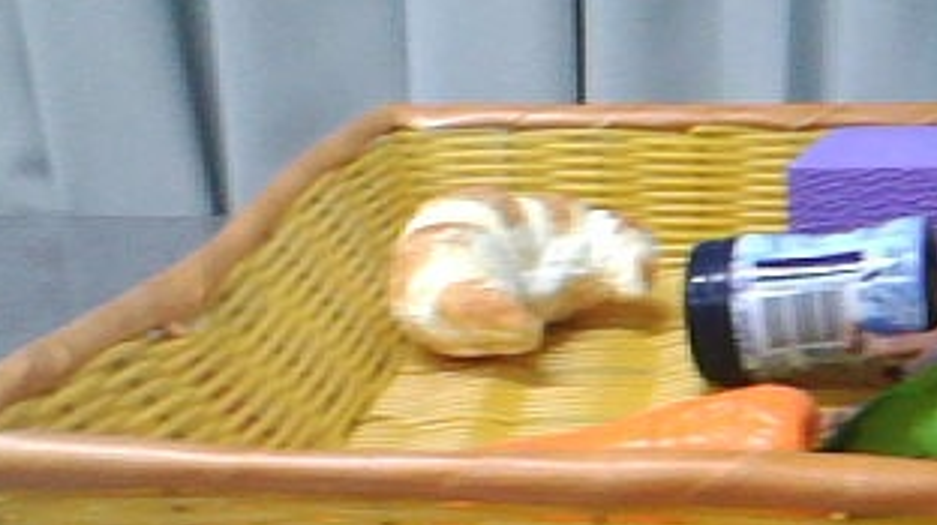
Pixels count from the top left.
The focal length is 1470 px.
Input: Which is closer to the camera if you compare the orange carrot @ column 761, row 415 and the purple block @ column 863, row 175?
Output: The orange carrot
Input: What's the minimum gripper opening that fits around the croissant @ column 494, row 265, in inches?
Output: 3.7 inches
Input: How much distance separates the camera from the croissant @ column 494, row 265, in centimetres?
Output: 49.8 centimetres
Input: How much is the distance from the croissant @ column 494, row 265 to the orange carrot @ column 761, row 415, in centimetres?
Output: 18.3 centimetres
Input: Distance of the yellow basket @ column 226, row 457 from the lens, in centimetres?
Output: 26.0 centimetres
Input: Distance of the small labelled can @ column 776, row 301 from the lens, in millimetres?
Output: 460 millimetres
